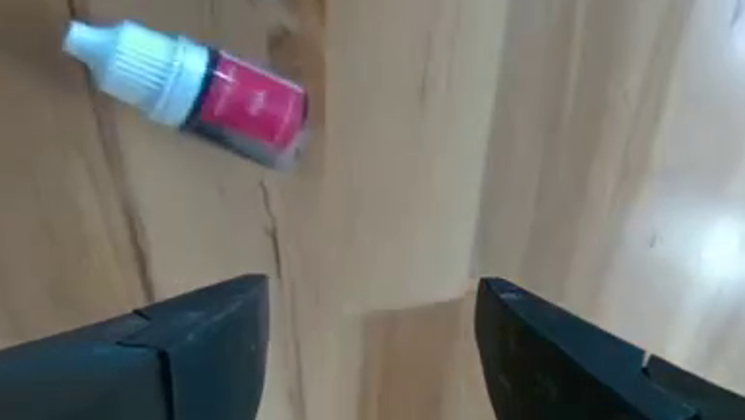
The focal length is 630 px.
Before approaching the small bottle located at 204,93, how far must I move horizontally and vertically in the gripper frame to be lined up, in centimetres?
left by 3.4, up by 3.1
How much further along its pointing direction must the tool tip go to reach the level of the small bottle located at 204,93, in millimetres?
29
